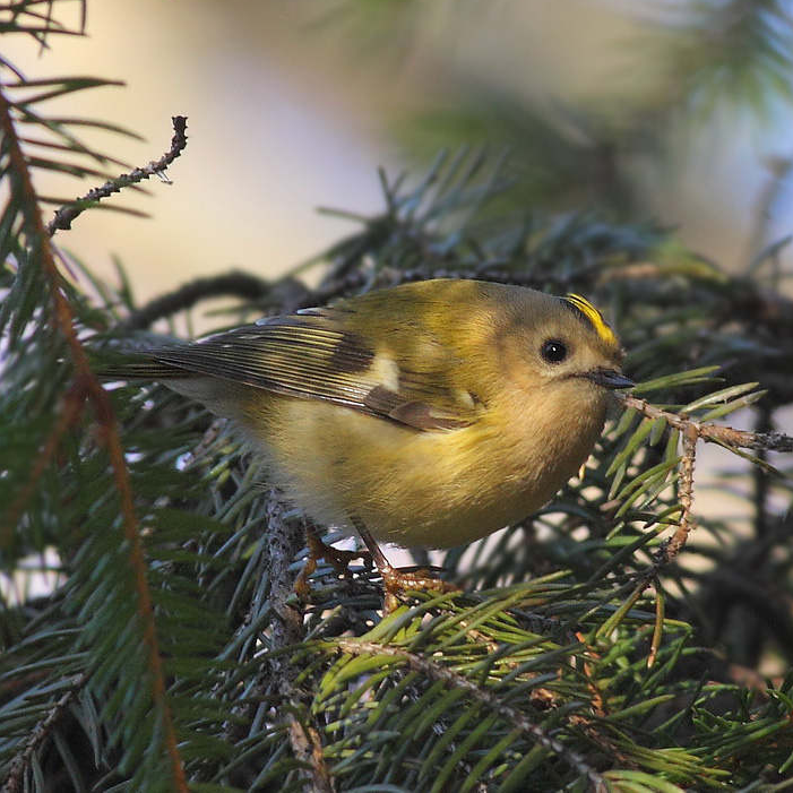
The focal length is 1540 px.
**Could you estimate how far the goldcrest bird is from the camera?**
11.0 in

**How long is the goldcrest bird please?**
3.5 in

